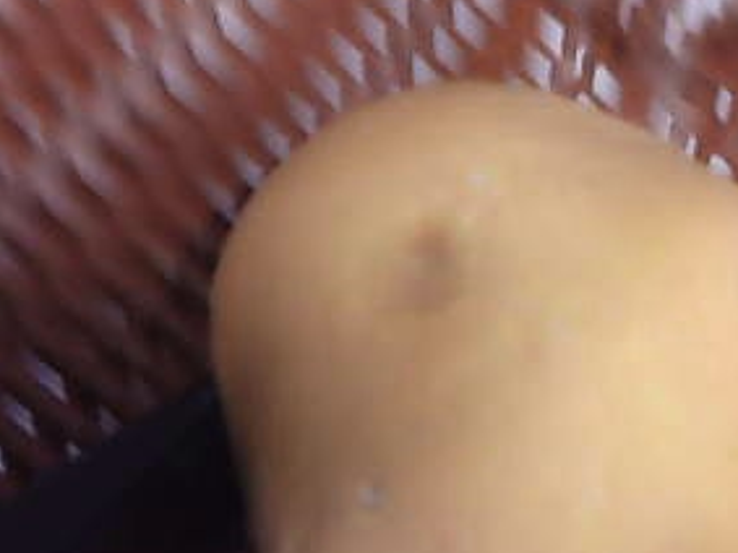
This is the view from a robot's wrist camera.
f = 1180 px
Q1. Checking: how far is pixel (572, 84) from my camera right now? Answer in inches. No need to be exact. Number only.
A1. 8

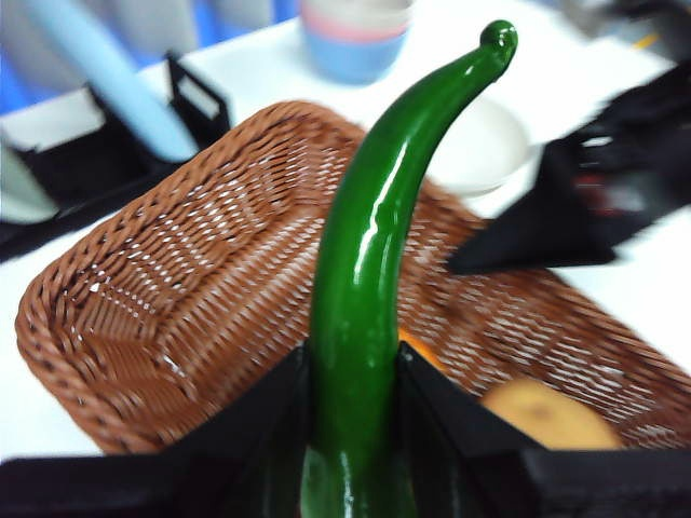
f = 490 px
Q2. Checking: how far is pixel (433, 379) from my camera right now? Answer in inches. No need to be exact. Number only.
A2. 4

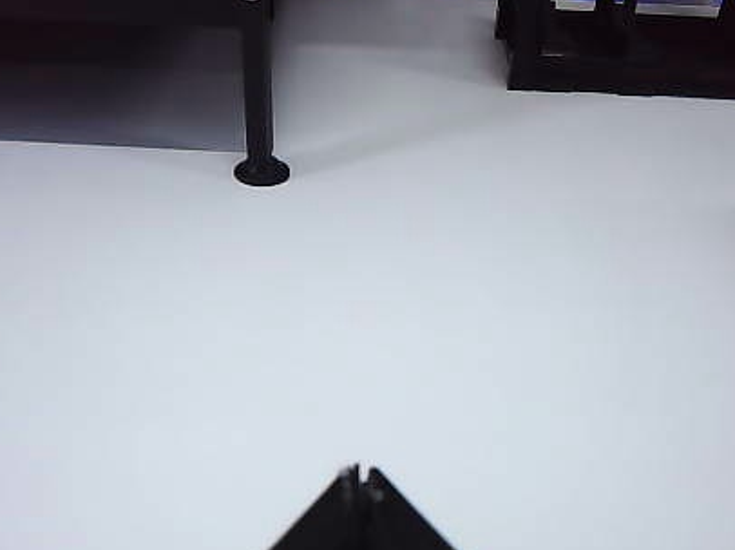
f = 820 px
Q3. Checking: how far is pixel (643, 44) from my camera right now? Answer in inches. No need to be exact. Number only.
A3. 22

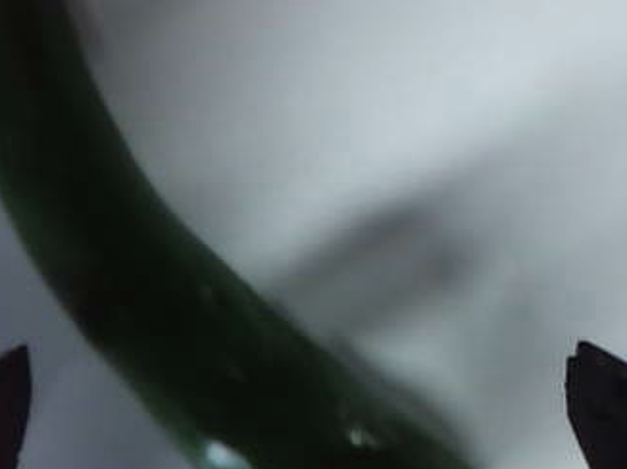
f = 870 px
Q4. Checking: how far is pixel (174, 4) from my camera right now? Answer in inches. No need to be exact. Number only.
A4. 6

